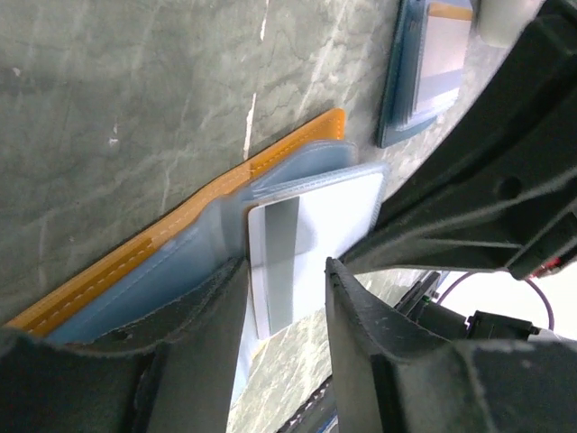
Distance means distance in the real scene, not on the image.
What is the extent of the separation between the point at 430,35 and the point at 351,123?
0.06 metres

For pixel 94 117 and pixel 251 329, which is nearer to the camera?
pixel 94 117

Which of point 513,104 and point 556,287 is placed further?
point 556,287

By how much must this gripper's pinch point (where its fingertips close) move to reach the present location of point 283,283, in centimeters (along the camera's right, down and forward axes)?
(0.0, 1.0, 1.8)

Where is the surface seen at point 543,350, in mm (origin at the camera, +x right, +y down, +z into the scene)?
(22, 11, 32)

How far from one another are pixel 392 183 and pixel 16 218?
0.23 m

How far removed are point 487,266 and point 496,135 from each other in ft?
0.23

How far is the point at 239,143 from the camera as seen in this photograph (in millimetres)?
132

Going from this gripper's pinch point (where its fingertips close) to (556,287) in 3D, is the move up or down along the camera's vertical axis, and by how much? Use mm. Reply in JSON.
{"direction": "down", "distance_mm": 105}

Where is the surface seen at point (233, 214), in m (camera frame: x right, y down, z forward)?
(-0.019, -0.001, 0.135)

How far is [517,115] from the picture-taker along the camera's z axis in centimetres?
13.2

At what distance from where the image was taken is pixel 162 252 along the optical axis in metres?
0.12

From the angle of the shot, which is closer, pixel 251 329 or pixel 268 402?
pixel 251 329

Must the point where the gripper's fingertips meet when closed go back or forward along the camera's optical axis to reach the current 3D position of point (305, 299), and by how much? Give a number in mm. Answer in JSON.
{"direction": "forward", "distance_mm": 34}

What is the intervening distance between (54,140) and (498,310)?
80.4 centimetres

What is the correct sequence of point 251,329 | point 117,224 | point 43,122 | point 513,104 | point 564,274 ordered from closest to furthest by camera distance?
point 43,122 → point 117,224 → point 513,104 → point 251,329 → point 564,274

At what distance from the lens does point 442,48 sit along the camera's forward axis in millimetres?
218

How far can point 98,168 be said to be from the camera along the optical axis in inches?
3.71

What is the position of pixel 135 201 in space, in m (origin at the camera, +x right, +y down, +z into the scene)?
(-0.041, -0.004, 0.106)

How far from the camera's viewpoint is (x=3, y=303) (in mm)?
87

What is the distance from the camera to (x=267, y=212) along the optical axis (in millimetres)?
137

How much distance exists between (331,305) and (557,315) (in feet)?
2.40

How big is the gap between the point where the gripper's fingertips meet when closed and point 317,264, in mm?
28

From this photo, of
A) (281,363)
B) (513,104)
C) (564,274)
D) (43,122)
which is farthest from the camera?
(564,274)

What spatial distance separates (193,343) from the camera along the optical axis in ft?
0.26

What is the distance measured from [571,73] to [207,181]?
0.12 meters

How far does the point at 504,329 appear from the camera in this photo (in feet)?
1.41
